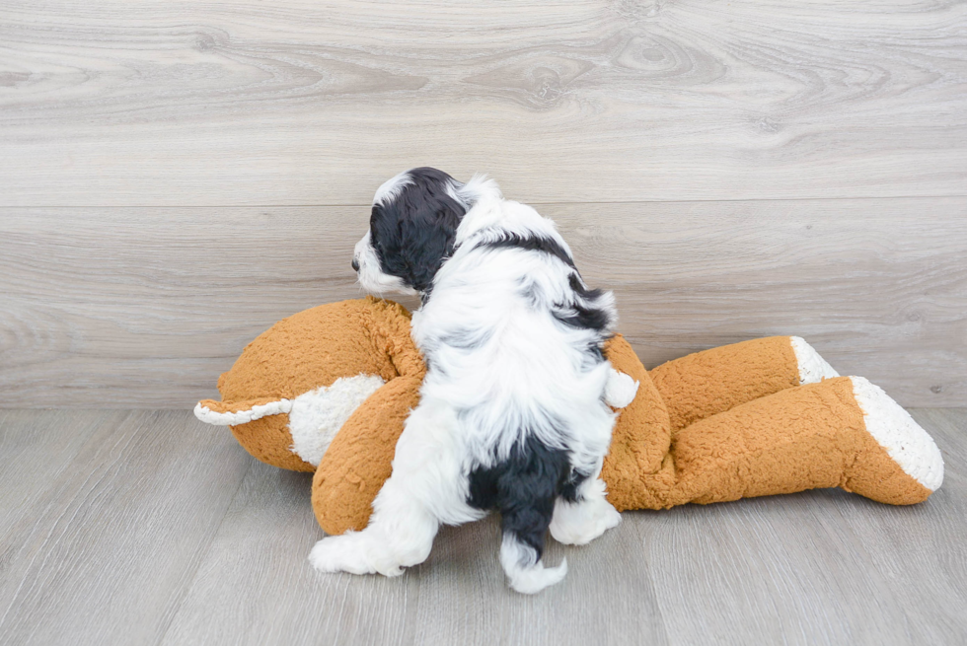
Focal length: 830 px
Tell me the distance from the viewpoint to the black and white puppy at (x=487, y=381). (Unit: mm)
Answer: 588
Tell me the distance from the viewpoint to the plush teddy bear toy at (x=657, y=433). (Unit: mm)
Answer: 719
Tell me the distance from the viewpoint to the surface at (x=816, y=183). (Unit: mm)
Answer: 791
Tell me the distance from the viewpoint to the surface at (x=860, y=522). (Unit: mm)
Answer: 705
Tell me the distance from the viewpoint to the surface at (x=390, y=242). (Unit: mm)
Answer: 648
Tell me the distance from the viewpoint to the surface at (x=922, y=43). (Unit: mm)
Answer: 753
